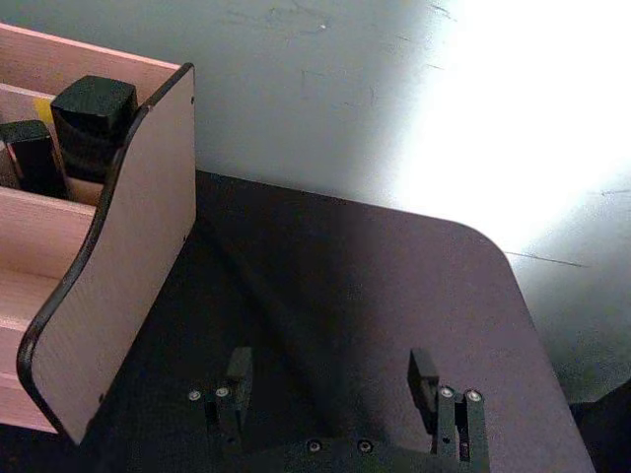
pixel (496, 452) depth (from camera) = 9.7 in
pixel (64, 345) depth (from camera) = 6.6 in
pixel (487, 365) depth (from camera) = 11.5 in
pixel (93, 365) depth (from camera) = 7.8 in
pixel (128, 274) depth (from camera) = 8.6 in
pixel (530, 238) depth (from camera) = 18.0 in
